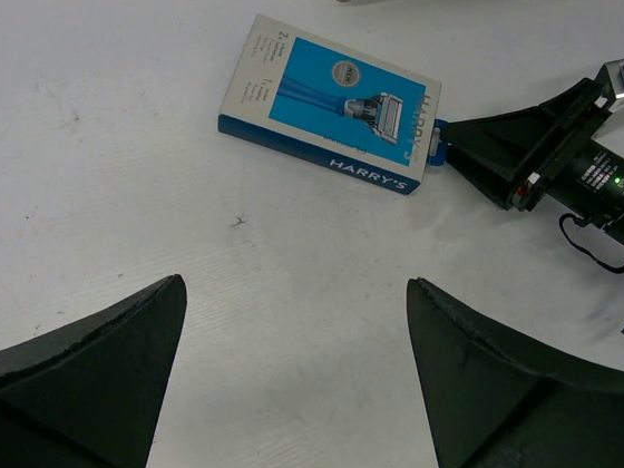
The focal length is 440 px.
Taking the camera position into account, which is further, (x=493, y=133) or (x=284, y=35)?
(x=284, y=35)

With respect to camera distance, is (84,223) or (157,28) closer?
(84,223)

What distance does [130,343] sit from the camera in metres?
0.104

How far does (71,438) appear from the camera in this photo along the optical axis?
0.079m

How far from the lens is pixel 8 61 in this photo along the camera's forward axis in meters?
0.379

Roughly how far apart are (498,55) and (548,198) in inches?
6.78

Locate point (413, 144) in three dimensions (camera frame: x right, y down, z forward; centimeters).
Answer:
(9.3, -8.2, 40.0)

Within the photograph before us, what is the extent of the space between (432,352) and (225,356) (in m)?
0.268

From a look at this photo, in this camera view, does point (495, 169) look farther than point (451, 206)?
No

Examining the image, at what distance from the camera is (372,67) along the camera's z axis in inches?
16.20

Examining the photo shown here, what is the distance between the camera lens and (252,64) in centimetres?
38.6

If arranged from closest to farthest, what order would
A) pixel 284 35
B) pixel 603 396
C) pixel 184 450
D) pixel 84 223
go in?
1. pixel 603 396
2. pixel 184 450
3. pixel 84 223
4. pixel 284 35

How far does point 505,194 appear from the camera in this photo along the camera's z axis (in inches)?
16.11

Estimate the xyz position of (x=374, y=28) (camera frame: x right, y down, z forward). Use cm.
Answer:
(6.7, -21.9, 46.4)

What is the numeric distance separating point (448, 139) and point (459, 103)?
0.093m

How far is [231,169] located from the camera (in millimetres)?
396

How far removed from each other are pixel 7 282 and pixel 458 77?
0.466 meters

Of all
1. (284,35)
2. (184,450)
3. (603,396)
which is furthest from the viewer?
(284,35)

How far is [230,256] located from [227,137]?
111 millimetres

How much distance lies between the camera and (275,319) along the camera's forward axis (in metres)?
0.372

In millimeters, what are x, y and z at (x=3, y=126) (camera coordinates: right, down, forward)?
(-260, -91, 365)

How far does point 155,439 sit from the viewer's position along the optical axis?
33.2 centimetres

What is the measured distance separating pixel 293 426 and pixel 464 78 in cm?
38.9
